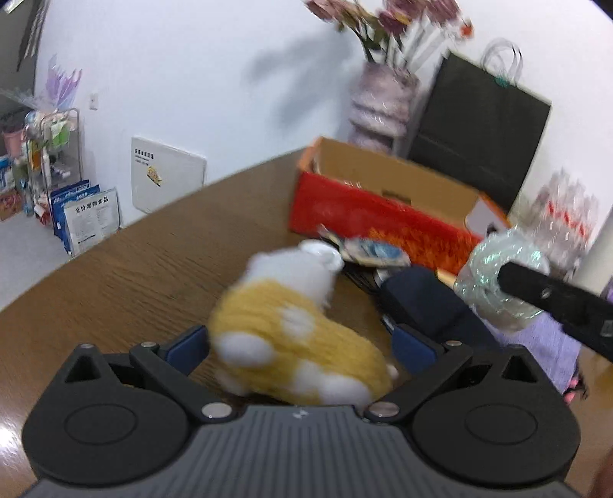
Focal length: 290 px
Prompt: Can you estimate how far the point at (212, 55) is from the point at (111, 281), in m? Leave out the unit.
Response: 0.817

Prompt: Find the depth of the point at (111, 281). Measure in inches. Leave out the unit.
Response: 7.6

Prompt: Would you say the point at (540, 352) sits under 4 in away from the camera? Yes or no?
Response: No.

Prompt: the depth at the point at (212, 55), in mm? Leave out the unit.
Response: 688

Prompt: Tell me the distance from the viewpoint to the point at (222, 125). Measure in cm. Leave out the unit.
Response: 79.1

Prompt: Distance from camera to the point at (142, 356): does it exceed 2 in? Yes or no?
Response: Yes.

